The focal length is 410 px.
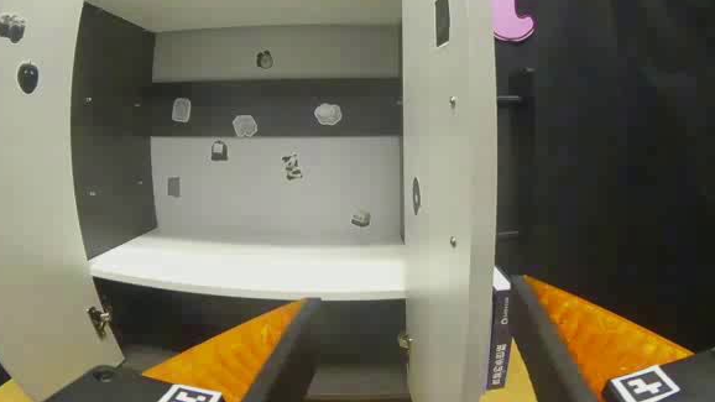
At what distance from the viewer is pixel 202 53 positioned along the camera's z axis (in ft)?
2.37

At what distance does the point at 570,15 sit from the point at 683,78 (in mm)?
412

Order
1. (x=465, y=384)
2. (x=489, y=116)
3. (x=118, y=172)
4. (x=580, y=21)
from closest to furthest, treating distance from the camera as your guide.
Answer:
(x=489, y=116) < (x=465, y=384) < (x=118, y=172) < (x=580, y=21)

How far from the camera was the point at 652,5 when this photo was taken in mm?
804

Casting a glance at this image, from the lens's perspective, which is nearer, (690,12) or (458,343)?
(458,343)

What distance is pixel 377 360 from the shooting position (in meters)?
0.70

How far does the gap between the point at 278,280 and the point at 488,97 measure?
0.42 metres

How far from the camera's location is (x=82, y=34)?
445 mm

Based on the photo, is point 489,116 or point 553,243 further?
point 553,243

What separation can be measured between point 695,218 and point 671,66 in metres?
0.51

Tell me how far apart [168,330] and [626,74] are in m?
1.45

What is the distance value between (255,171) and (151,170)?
0.763 feet

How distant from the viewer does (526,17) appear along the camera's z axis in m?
0.92

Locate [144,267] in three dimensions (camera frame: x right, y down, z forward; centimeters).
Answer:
(-32.1, 12.9, 52.8)

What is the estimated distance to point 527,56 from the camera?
94.1 cm

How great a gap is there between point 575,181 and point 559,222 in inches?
5.59

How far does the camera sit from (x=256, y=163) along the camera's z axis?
772 millimetres

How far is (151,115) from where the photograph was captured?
29.05 inches

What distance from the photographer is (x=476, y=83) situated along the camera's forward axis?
0.20 metres

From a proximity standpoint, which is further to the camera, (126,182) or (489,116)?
(126,182)

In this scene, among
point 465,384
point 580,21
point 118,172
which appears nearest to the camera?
point 465,384

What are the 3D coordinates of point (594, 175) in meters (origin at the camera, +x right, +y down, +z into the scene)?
(0.689, -0.058, 1.003)

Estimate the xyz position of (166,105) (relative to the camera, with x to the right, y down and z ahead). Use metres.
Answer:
(-0.408, -0.205, 0.738)
